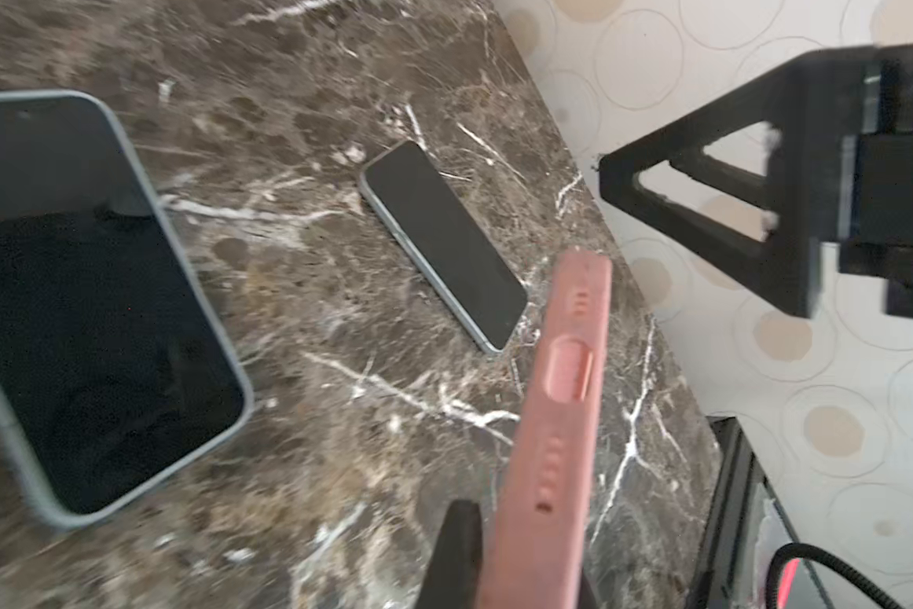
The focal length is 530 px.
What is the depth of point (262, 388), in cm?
24.1
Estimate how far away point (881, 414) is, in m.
0.560
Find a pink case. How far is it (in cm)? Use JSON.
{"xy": [532, 564], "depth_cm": 5.9}
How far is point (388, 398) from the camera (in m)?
0.286
